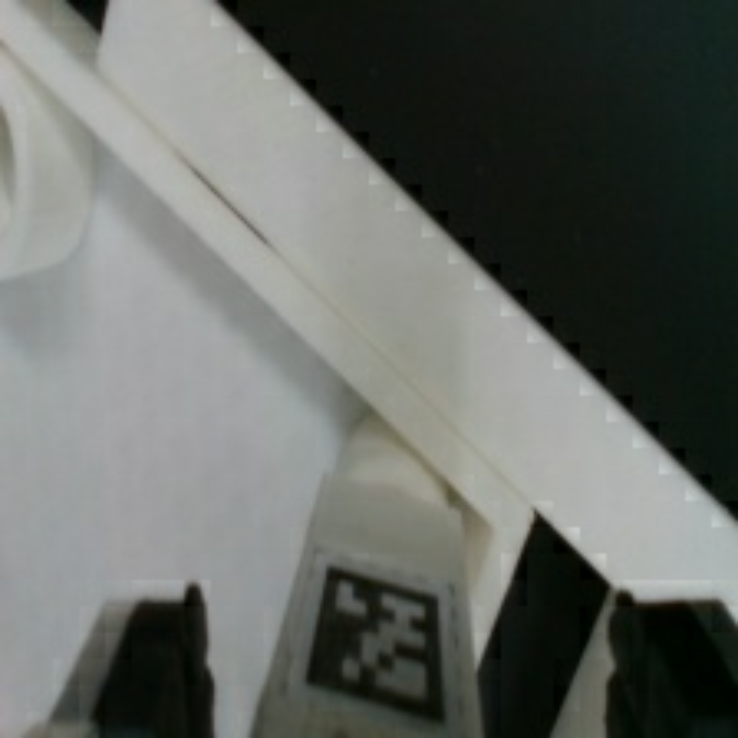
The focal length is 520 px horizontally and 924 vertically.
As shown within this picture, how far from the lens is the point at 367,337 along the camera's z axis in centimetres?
12.2

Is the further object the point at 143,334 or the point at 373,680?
the point at 143,334

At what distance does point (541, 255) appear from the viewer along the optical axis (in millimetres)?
141

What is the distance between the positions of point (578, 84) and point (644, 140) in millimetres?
19

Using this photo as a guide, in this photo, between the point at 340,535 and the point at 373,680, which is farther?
the point at 340,535

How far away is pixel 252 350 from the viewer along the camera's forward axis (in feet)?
0.49

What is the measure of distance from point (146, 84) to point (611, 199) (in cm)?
11.7

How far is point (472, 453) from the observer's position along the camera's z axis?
0.403 feet

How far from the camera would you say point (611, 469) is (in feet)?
0.40

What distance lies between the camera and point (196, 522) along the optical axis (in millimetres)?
158

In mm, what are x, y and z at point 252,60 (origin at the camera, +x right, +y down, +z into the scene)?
(-27, -38, 117)

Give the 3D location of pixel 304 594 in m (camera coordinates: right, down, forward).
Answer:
(-0.012, 0.022, 0.088)

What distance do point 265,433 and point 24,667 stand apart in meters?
0.09

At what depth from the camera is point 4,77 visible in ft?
0.41

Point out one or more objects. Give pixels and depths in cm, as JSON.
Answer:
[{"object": "tagged leg", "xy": [390, 627], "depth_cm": 8.6}]

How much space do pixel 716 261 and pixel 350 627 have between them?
114 mm

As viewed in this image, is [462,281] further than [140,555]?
No

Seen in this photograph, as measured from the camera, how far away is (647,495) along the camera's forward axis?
12.1 cm
